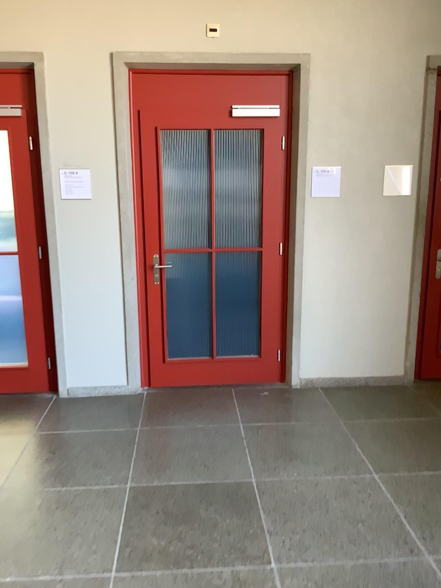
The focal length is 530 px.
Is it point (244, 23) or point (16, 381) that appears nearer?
point (244, 23)

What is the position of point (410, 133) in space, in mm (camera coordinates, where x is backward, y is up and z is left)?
(-3942, 1179, -1397)

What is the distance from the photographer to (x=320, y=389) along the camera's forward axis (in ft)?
13.8

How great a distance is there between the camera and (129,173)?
3.86 m

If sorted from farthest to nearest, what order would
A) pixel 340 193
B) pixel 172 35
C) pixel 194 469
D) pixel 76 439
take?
1. pixel 340 193
2. pixel 172 35
3. pixel 76 439
4. pixel 194 469

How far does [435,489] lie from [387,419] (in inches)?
34.1

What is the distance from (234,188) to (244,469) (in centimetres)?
203

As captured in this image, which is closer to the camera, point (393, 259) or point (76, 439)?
point (76, 439)

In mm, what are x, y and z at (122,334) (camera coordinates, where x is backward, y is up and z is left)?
(-4094, -309, 755)

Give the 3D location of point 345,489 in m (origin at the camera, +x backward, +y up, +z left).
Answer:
(-2.85, -1.05, -0.67)

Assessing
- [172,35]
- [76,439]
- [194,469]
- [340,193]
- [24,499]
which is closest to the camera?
[24,499]

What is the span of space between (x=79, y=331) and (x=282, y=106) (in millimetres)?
2248

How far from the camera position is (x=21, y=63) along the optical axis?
144 inches

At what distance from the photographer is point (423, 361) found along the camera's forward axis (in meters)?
4.35

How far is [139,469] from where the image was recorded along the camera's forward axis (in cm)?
305

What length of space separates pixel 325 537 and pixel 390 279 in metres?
2.26

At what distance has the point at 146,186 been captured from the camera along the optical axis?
3.93 meters

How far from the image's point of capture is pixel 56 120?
375 cm

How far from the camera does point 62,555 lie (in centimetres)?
236

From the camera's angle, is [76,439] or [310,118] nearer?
[76,439]

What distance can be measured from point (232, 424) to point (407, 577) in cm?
160

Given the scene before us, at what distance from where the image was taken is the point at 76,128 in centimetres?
376

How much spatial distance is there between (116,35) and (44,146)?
908mm
